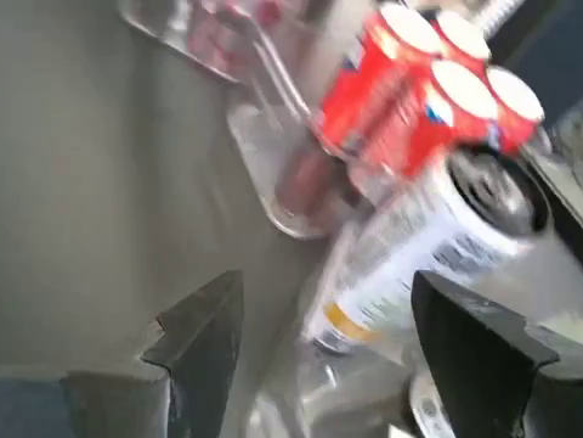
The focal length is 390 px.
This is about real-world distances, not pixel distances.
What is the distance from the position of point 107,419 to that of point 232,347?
2.04 inches

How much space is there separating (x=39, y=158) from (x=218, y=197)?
12.6 cm

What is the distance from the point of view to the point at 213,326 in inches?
2.98

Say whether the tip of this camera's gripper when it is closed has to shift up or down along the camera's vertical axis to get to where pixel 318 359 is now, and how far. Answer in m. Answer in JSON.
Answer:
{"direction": "down", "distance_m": 0.077}

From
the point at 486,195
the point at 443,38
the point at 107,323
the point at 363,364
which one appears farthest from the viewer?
the point at 443,38

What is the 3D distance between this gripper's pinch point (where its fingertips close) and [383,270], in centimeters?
9.0

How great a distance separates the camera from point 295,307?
28.5cm

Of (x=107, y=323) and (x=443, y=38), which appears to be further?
(x=443, y=38)

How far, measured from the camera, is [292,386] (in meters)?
0.250

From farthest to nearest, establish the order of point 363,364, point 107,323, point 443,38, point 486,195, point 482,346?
point 443,38, point 363,364, point 107,323, point 486,195, point 482,346

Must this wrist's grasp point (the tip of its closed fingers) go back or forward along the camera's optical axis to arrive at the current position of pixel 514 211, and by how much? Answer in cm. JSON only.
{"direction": "forward", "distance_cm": 5.9}

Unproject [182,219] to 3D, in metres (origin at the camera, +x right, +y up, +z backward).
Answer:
(-0.080, 0.000, -0.288)

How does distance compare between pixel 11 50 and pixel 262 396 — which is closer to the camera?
pixel 262 396

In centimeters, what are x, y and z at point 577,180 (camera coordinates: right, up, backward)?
(176.0, 23.6, -240.5)

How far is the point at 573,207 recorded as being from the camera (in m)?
0.483

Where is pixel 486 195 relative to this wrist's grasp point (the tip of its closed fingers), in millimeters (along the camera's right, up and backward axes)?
(73, 29, -58)

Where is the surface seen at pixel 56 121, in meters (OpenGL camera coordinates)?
(-0.176, 0.073, -0.292)

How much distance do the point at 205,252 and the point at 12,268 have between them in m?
0.115

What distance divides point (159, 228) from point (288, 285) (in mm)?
101

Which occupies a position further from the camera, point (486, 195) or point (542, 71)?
point (542, 71)

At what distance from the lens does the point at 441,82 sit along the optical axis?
0.282m

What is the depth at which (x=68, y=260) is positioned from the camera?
0.791 ft

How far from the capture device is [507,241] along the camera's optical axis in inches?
6.13

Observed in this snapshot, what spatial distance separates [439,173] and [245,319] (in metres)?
0.158

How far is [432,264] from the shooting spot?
173 millimetres

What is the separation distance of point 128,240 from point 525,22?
1515 millimetres

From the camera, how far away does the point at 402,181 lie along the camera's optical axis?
0.318 meters
